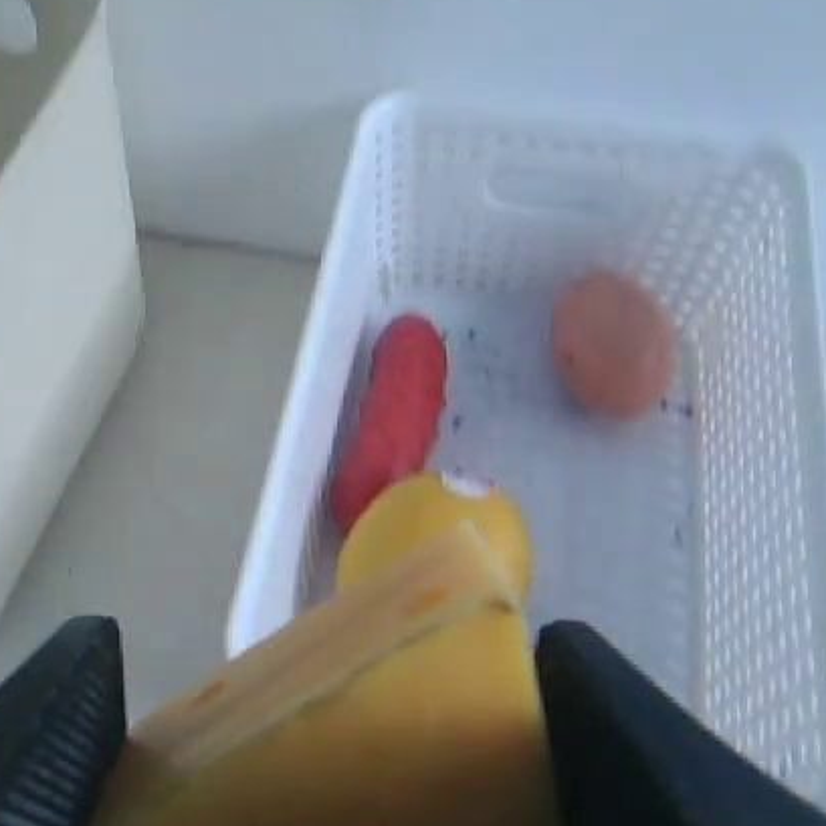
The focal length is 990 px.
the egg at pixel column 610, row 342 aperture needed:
0.054 m
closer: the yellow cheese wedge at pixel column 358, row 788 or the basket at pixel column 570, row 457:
the yellow cheese wedge
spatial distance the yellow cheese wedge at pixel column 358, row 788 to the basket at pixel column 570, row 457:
0.292 m
